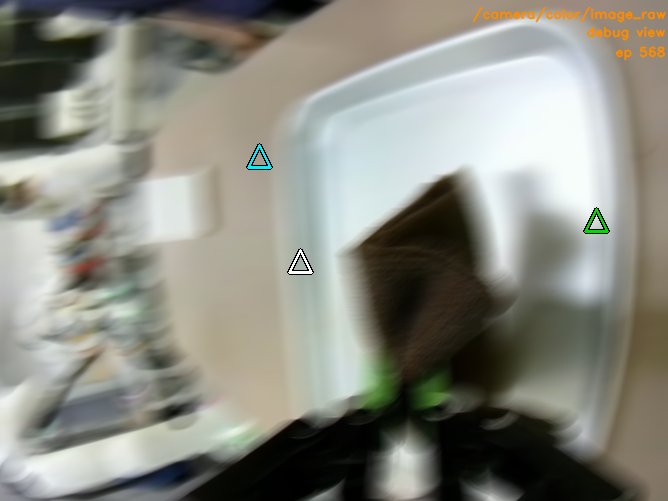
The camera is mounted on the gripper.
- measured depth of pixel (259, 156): 0.46 m
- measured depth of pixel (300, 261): 0.38 m
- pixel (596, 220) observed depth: 0.18 m
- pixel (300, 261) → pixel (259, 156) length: 0.17 m
